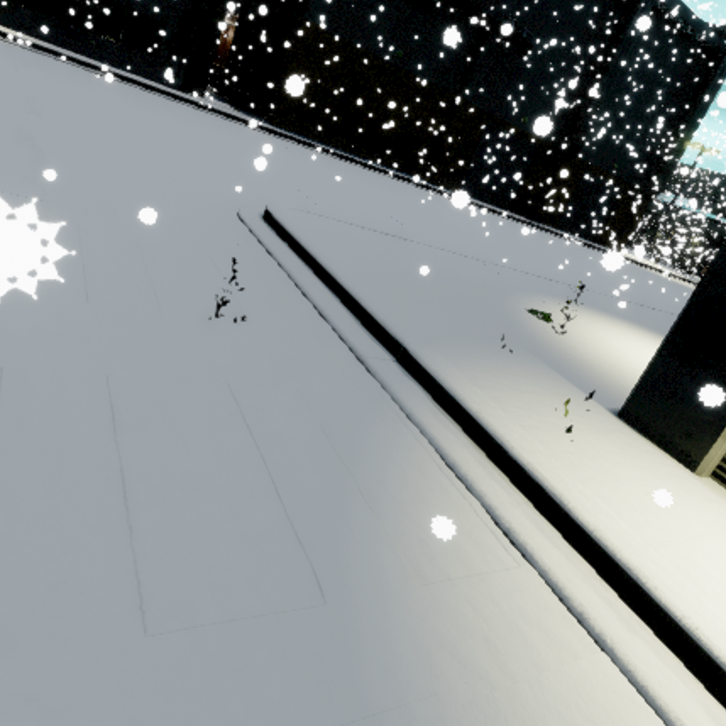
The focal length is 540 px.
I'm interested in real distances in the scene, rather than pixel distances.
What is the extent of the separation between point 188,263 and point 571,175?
37.2 metres

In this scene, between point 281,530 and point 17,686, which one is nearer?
point 17,686

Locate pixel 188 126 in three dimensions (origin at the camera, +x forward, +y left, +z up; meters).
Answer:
(16.09, 5.34, 7.30)

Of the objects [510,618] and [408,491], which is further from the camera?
[408,491]

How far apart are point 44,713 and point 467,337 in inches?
208

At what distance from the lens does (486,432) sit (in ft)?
14.5

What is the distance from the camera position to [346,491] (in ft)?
11.4

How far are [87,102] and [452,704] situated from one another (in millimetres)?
15021

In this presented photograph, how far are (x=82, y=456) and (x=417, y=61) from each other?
30.1 m

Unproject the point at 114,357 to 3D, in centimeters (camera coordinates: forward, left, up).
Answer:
(377, 172, 5)

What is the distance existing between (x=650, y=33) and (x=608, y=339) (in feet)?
115

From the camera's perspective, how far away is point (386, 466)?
387 cm

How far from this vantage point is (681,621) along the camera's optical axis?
124 inches

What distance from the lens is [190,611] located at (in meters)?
2.37

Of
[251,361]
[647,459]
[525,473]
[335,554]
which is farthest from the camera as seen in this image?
[647,459]

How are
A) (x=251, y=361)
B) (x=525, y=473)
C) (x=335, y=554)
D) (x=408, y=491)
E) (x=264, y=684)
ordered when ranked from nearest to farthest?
(x=264, y=684)
(x=335, y=554)
(x=408, y=491)
(x=525, y=473)
(x=251, y=361)

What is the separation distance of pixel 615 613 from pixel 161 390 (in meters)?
3.12

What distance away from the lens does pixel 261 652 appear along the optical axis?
2.36 m

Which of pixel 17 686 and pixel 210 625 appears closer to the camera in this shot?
pixel 17 686

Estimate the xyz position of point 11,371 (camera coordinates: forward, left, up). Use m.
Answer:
(3.26, 2.09, -0.04)

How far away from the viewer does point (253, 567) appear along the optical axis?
8.82ft

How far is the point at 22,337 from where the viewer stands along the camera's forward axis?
3606mm

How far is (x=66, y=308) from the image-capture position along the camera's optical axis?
4107 millimetres
